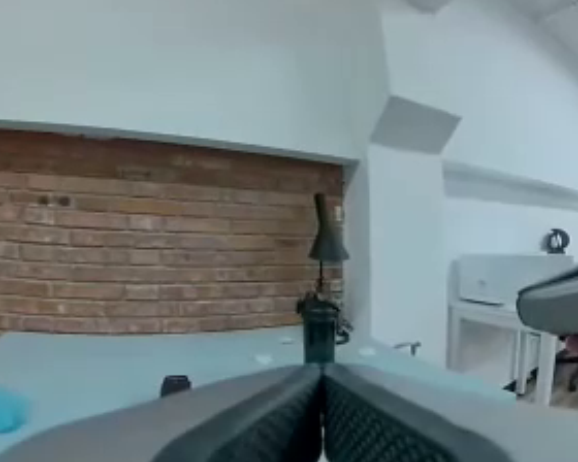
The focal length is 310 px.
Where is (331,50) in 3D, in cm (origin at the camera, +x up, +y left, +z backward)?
(76.9, -17.1, -118.8)

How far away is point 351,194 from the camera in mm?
1270

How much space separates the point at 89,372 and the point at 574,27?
4238 mm

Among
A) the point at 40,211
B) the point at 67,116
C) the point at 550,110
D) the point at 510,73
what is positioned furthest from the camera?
the point at 550,110

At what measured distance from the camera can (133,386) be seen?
0.634 m

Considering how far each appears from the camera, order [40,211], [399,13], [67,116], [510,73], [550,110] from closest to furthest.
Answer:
[67,116]
[40,211]
[399,13]
[510,73]
[550,110]

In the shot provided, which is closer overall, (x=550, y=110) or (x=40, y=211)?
(x=40, y=211)

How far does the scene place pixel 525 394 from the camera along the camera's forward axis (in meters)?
1.734

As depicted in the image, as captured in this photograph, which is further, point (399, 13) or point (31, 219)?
point (399, 13)

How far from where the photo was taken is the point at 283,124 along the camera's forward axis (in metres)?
1.094

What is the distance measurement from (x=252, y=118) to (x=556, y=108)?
2.694 m

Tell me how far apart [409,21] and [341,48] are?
318 millimetres

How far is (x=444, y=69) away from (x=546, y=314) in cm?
133.9

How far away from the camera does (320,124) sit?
1.154 metres

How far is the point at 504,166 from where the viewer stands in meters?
1.598

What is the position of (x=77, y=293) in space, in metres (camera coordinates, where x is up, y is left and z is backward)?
(-0.218, 0.706, -0.945)

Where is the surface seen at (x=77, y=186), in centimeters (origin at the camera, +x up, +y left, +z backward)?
(13.9, 72.1, -95.6)

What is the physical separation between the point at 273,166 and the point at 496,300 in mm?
1217

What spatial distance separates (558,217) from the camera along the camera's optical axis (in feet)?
6.959

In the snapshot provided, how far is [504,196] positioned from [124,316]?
2.220m

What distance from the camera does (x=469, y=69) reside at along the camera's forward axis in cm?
155.7

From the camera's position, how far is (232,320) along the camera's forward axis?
113.2 centimetres

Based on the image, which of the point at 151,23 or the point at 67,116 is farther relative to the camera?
the point at 151,23
